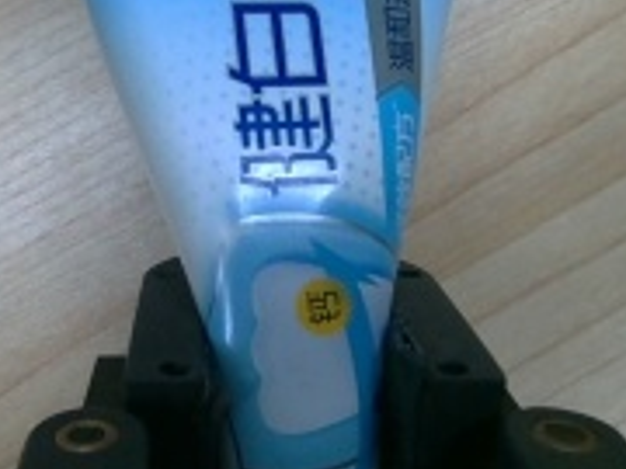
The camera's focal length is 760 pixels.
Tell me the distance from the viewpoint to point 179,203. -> 8 cm.
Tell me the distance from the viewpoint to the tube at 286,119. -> 8 cm.
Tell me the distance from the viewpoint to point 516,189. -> 13 cm.
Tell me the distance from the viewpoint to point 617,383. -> 13 cm.
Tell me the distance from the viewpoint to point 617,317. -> 13 cm.
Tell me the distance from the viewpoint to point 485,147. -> 12 cm.
